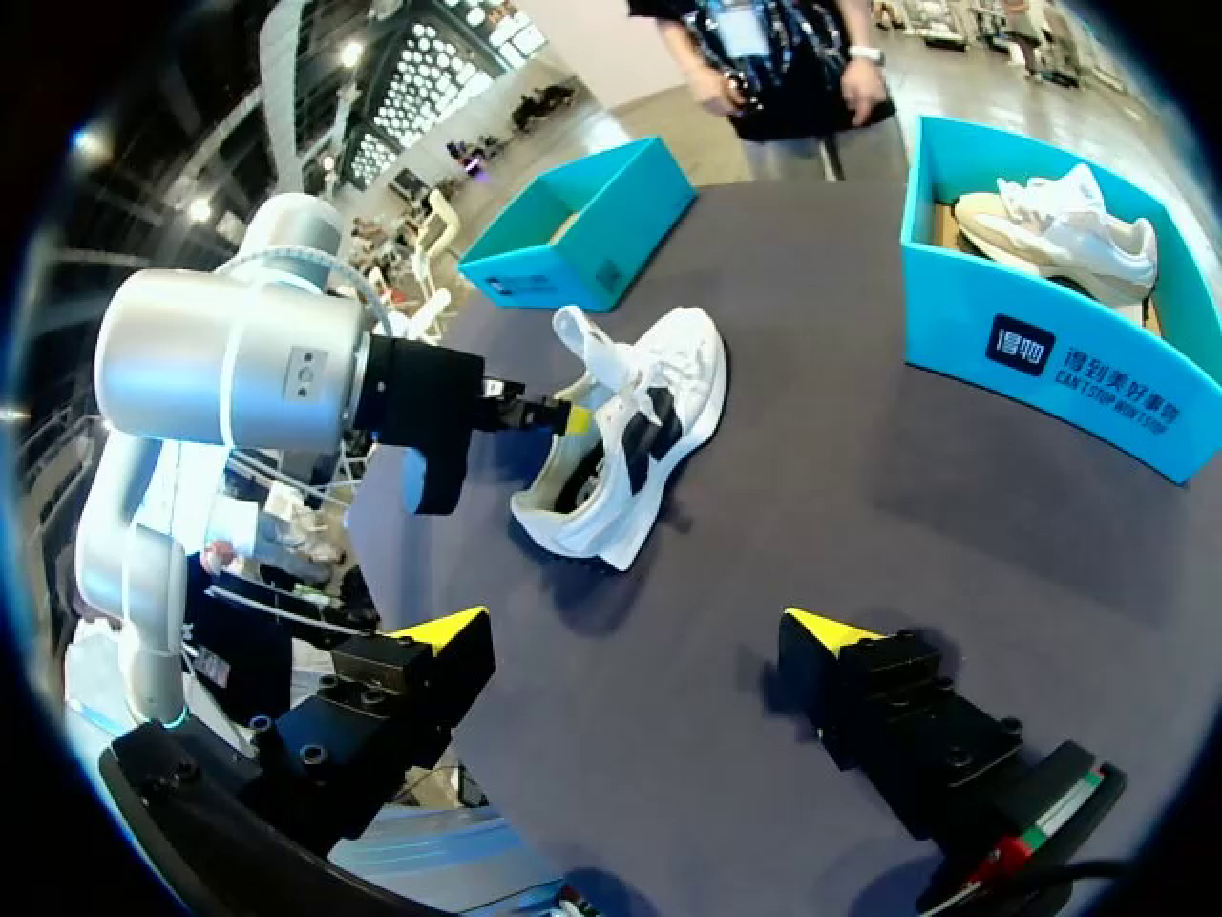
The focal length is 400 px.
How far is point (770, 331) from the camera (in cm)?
40.5
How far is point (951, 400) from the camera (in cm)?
27.5
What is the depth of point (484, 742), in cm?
38.2
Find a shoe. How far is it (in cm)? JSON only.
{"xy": [655, 390], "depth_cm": 36.1}
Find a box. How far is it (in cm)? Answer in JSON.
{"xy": [579, 234], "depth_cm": 47.0}
